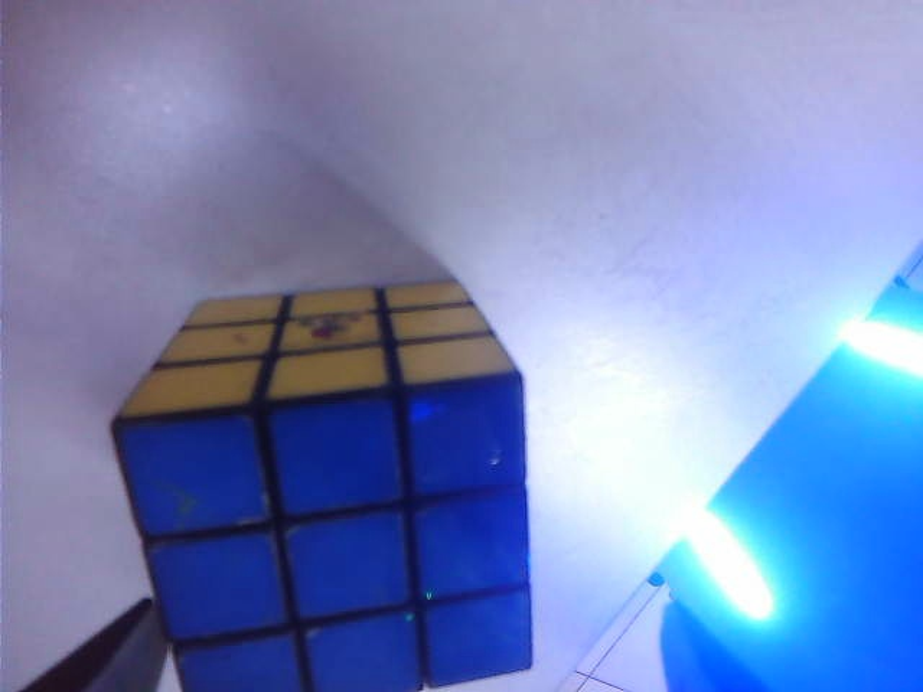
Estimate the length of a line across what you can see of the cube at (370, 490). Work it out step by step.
Actual size ≈ 5.7 cm
Edge pixels: (131, 509), (524, 478)
Size in the image = sqrt((524 - 131)^2 + (509 - 478)^2) = 394 px
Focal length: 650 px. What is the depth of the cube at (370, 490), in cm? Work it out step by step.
Distance from the camera = focal length * actual size / size in the image = 650 * 5.7 / 394 = 9.4 cm
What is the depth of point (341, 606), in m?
0.105
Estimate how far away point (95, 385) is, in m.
0.142
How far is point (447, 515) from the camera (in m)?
0.103
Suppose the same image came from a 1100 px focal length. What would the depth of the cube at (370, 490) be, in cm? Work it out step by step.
Distance from the camera = focal length * actual size / size in the image = 1100 * 5.7 / 394 = 15.9 cm
